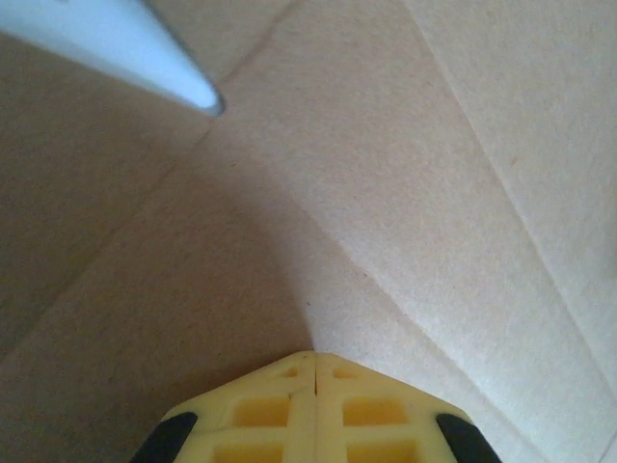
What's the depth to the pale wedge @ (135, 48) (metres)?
0.064 metres
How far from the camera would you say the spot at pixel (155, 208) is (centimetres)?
7.1 centimetres
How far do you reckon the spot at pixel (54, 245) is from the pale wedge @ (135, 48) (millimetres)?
36 millimetres
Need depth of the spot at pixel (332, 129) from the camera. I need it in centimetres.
8.6 centimetres
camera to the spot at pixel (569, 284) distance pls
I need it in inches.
6.2 inches
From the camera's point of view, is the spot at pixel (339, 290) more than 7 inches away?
No
